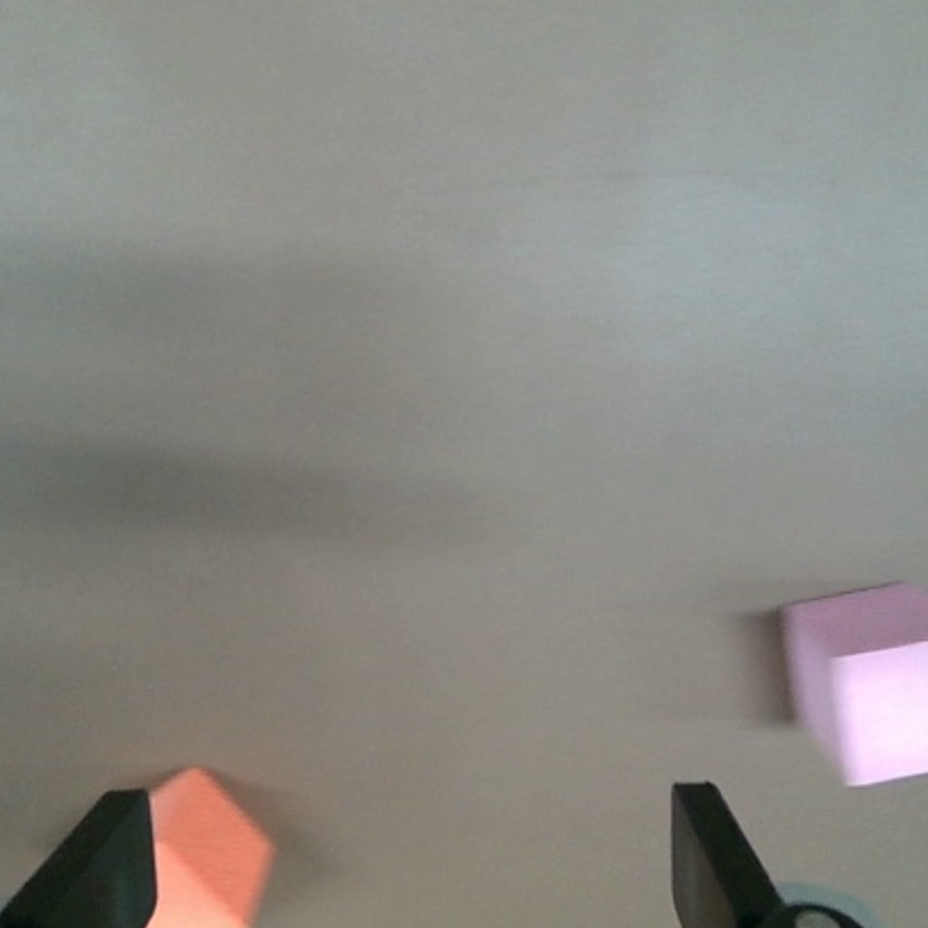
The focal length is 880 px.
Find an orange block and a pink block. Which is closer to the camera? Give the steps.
Orange block: pixel (212, 854), depth ~ 41.4 cm
Pink block: pixel (890, 678), depth ~ 37.1 cm
Compare the depths: 37.1 < 41.4
Answer: pink block
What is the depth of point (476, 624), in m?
0.427
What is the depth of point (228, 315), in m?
0.391
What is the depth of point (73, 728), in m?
0.435
